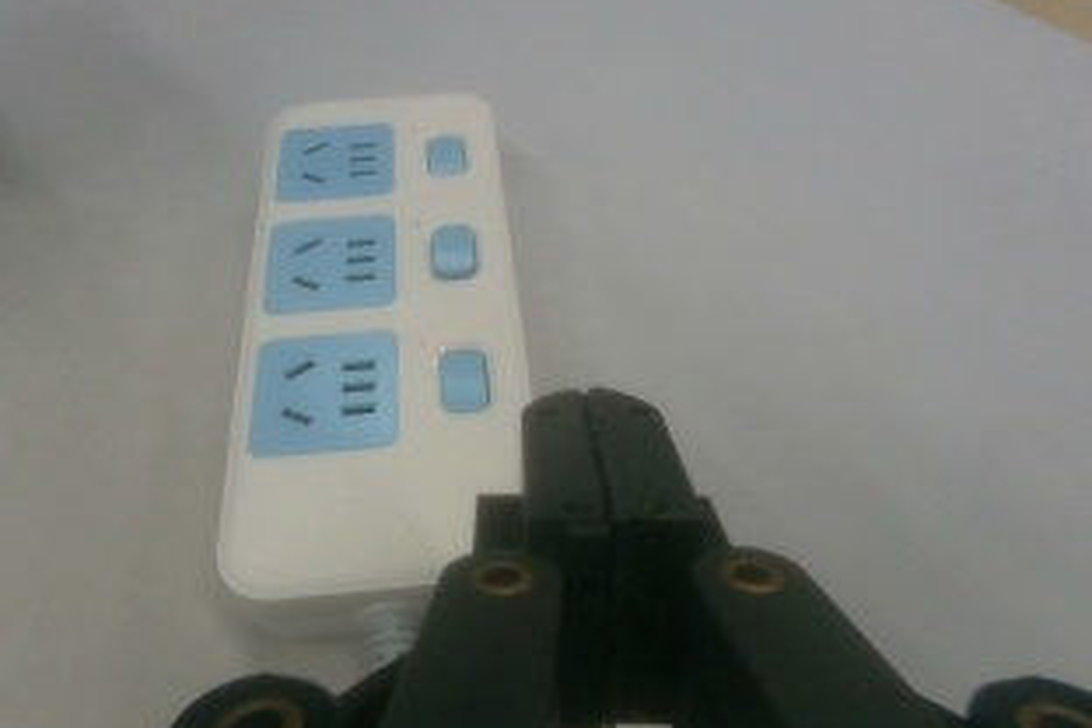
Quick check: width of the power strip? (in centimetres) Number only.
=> 7.0
